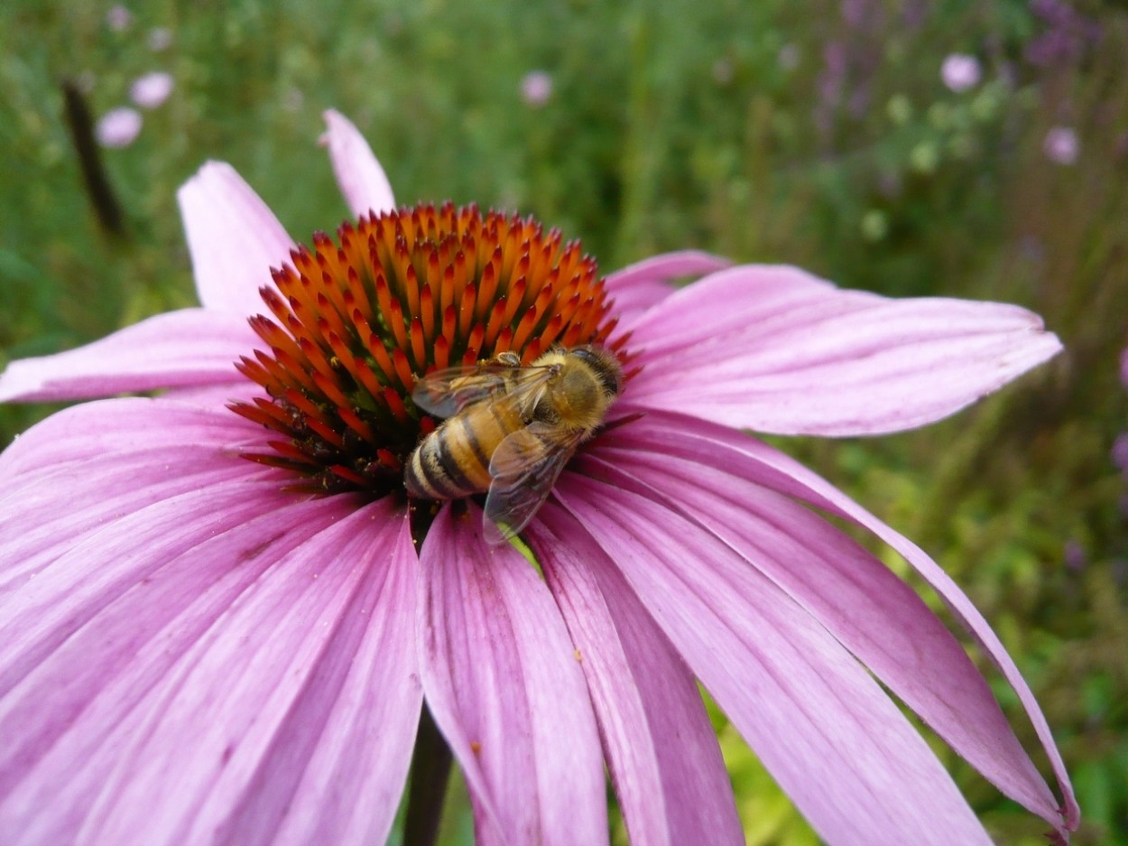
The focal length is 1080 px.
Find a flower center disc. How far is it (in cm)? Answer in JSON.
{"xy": [402, 331], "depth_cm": 6.2}
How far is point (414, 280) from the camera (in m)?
0.064
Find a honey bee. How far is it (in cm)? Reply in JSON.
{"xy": [510, 429], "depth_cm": 6.0}
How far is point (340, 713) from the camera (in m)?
0.045
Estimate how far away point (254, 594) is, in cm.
4.9
